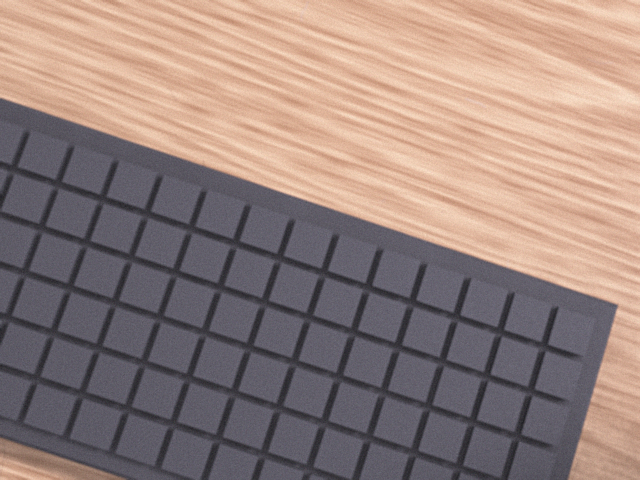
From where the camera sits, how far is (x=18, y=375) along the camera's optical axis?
29.7 centimetres

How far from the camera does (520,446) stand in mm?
300

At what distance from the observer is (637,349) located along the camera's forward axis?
1.059 ft

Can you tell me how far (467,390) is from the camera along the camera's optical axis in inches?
11.86

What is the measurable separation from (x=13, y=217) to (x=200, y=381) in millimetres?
101

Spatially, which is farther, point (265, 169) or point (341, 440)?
point (265, 169)

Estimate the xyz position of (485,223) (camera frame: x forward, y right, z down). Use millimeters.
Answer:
(325, 72, -7)

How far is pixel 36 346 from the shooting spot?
295 millimetres

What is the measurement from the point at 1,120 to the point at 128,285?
0.09 metres

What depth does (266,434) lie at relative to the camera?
29.9cm

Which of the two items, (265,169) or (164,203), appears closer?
(164,203)

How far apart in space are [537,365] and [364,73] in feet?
0.48

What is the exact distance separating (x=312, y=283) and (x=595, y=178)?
136mm

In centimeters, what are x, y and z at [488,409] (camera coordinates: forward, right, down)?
(30.1, 6.8, 6.9)

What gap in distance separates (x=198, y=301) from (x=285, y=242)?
0.140 ft

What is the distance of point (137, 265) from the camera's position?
30.0 cm

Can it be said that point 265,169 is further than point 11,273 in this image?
Yes

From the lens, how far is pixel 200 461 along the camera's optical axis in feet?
0.96

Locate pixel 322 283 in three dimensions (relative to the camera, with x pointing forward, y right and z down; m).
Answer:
(0.306, 0.001, 0.018)

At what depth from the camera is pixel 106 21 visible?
326 mm

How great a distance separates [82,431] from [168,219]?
3.56 inches
